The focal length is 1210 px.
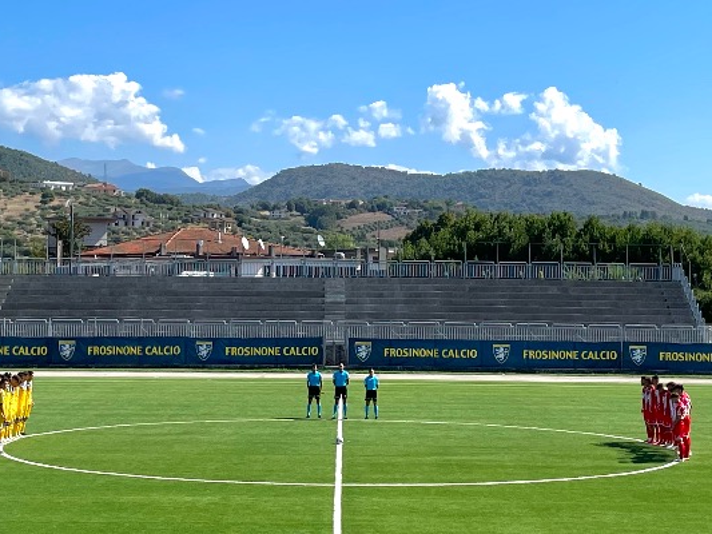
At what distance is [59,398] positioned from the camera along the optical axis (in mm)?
42847

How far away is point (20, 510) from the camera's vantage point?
19.7m

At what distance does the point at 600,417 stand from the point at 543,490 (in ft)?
52.1

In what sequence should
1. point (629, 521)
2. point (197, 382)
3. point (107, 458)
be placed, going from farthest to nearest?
point (197, 382), point (107, 458), point (629, 521)

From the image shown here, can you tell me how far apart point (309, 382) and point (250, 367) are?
26.5 metres

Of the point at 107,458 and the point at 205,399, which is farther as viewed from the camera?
the point at 205,399

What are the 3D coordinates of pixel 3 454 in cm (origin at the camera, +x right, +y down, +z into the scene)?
(-783, 417, 2671)

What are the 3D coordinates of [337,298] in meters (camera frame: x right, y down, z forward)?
(-1.19, 1.99, 76.55)

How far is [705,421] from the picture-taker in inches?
1453

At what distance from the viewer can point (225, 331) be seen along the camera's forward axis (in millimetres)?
64715

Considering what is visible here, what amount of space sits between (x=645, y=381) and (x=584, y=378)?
1127 inches

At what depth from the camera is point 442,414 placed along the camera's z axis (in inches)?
1490

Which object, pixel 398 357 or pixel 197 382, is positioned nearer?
pixel 197 382

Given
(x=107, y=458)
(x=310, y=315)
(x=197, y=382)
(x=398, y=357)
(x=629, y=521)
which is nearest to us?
(x=629, y=521)

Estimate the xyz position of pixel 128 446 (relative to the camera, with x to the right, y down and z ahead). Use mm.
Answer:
(-5336, 4222, 28314)

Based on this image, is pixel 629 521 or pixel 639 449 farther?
pixel 639 449

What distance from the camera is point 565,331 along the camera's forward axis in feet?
210

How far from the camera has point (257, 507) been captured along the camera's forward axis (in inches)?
791

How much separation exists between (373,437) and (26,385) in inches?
346

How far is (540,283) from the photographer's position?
78562 mm

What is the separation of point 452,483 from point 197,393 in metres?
24.5

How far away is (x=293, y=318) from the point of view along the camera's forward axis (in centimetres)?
7320

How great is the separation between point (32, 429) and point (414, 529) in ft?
55.1
